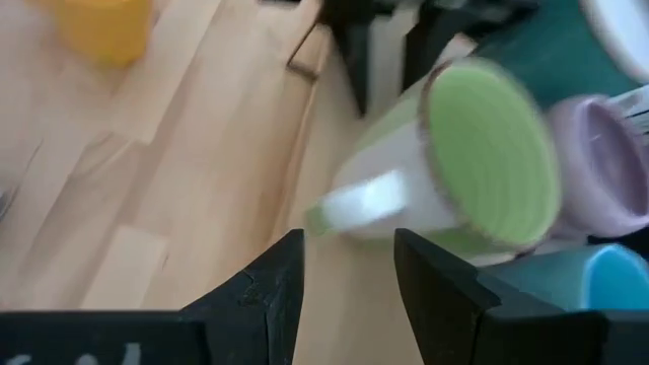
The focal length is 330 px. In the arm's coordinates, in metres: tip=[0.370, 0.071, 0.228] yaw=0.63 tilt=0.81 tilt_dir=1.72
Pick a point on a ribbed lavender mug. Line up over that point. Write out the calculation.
Ribbed lavender mug: pixel (602, 160)
Going straight down, the gripper lands at: (220, 281)
Offset right in the picture ≈ 0.191 m
Offset up in the picture ≈ 0.067 m
Picture right, in the arm's axes = (cos(yaw), sin(yaw)) = (cos(0.63), sin(0.63)) = (0.808, 0.589)
Picture up, in the arm's axes = (-sin(yaw), cos(yaw)) = (-0.589, 0.808)
Move = offset right × picture right + offset up × picture up = 0.191 × (0.808, 0.589) + 0.067 × (-0.589, 0.808) = (0.115, 0.167) m
New position = tip + move = (0.370, 0.071) + (0.115, 0.167) = (0.485, 0.238) m
Distance to move = √(0.115² + 0.167²) = 0.203 m
Lined up before moving (within 0.02 m)? 0.203 ≥ 0.02, so no
